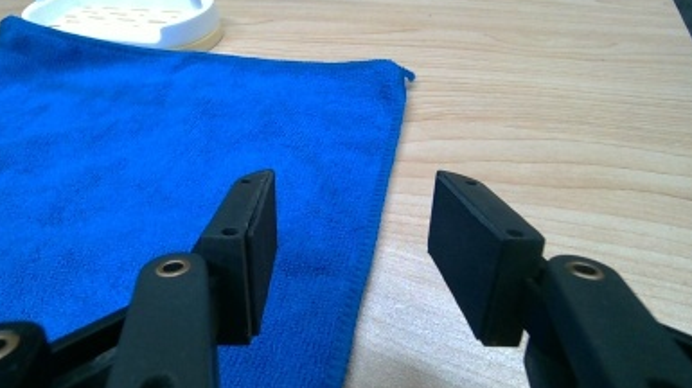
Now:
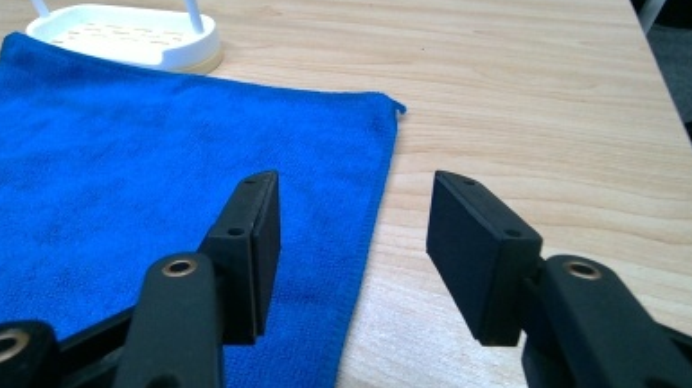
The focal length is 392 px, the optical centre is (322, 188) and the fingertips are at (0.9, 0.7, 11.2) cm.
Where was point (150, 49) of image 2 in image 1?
[148, 29]
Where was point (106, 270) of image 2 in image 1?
[111, 249]
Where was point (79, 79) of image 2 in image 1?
[78, 62]
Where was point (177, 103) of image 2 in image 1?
[177, 81]
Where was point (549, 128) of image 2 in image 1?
[567, 89]
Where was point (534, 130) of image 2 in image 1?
[551, 92]
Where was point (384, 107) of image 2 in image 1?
[391, 74]
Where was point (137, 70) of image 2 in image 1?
[135, 50]
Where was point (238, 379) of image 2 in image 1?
[248, 354]
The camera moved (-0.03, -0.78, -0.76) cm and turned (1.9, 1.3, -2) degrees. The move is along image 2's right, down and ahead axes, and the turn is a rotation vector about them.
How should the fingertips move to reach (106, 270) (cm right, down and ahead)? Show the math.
In image 1: (111, 249)
Lens distortion: small
Without the rotation = (111, 249) rotated by (-1.9, -1.3, 2) degrees = (96, 256)
Parallax in y = 256 - 270 = -14 px
Pixels from centre = 256 - 188 = 68 px
Depth = (focal length * move down - pixels from centre * move ahead) / parallax = (392 * (-0.78) - 68 * (-0.76)) / (-14) = (-305.76 - (-51.68)) / (-14) = -254.08 / (-14) = 18.1 cm
Right of the camera = (x - centre x) * depth / focal length = (106 - 322) * 18.1 / 392 = -10.0 cm
Down from the camera = (y - centre y) * depth / focal length = (270 - 188) * 18.1 / 392 = 3.8 cm
Offset = (right, down, depth) - fingertips = (-10.0, 3.8, 18.1) - (0.9, 0.7, 11.2) = (-10.9, 3.1, 6.9) cm
Between the fingers? no
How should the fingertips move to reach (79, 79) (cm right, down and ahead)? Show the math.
In image 1: (78, 62)
Lens distortion: small, but the point shifts too little to triangulate reliably
Depth by eye: about 28.2 cm
Right of the camera: about -17.7 cm
Down from the camera: about -7.9 cm
Offset = (right, down, depth) - fingertips = (-17.7, -7.9, 28.2) - (0.9, 0.7, 11.2) = (-18.6, -8.6, 17.0) cm
Between the fingers? no
